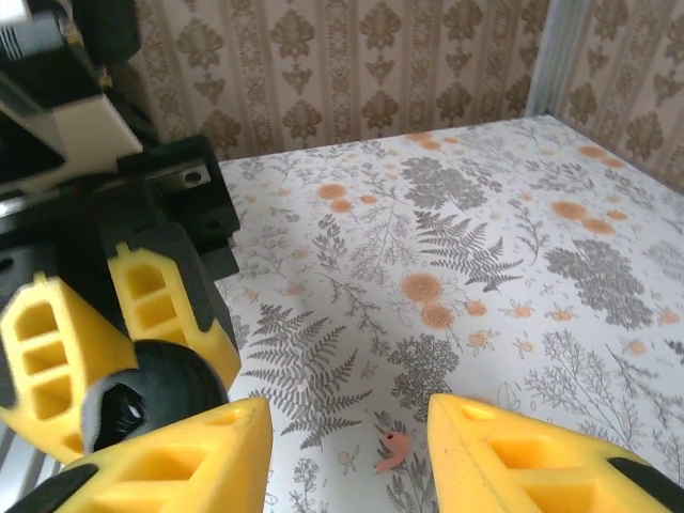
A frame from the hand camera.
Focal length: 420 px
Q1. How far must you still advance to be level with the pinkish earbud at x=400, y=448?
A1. about 14.3 centimetres

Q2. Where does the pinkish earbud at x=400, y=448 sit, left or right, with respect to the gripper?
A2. right

